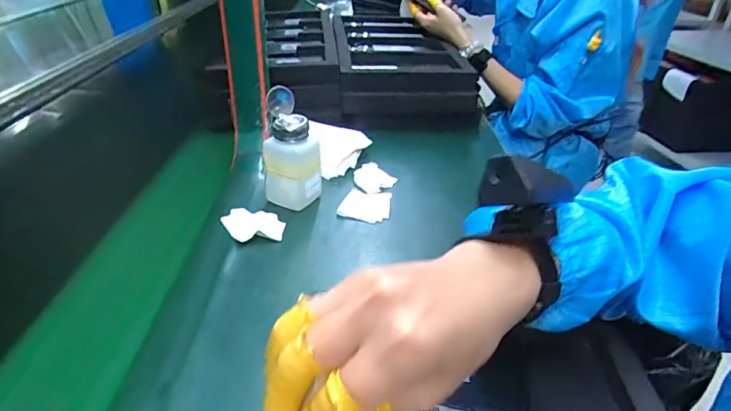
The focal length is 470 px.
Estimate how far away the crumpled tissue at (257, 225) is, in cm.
52.7
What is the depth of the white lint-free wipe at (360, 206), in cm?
56.7
